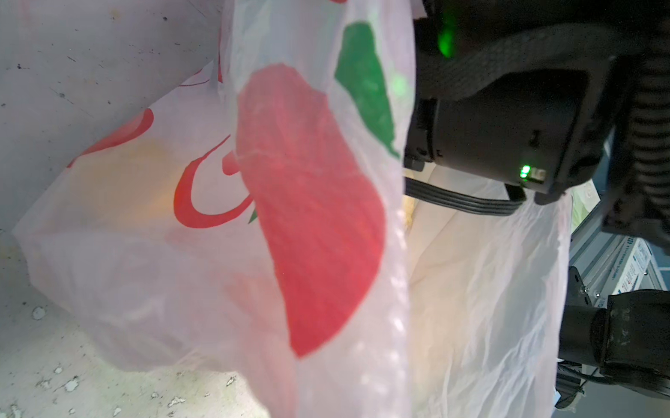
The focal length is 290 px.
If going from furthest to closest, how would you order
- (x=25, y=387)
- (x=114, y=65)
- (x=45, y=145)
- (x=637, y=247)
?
(x=637, y=247) > (x=114, y=65) > (x=45, y=145) > (x=25, y=387)

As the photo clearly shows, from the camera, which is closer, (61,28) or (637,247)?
(61,28)

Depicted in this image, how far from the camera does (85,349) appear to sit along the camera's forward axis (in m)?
0.20

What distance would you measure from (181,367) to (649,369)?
38.7 centimetres

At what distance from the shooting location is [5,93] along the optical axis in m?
0.21

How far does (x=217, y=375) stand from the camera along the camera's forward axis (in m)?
0.22

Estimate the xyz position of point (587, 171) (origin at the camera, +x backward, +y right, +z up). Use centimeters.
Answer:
(-8.7, 7.7, 1.0)

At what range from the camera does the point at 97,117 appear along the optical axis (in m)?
0.22

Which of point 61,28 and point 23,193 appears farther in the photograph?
point 61,28

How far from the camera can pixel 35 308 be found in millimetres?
190

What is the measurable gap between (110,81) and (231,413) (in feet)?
0.84

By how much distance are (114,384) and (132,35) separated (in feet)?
0.81

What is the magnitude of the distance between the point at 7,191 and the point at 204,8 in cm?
19.5

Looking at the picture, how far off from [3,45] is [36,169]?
81 millimetres

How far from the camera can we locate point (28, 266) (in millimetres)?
193

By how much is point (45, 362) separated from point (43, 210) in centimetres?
9.4

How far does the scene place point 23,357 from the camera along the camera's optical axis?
7.20 inches

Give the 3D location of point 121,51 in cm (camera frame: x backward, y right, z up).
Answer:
(-23.9, -16.4, 11.2)

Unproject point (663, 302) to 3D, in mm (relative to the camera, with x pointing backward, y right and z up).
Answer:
(-243, 296, -78)

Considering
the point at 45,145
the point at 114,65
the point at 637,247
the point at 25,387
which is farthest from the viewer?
the point at 637,247

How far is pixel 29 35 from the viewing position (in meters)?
0.22

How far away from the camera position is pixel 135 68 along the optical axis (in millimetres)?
241

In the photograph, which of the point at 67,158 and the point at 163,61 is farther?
the point at 163,61
